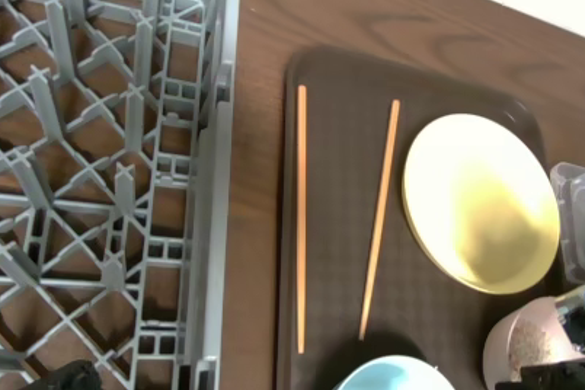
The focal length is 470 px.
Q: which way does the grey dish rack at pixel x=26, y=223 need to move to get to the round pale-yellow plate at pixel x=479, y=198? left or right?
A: right
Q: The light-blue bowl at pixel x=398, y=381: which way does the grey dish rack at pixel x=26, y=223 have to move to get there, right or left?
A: right
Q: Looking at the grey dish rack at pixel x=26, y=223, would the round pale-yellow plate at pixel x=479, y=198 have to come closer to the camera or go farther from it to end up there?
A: closer
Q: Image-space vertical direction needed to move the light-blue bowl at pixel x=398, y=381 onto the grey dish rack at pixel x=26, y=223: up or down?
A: up
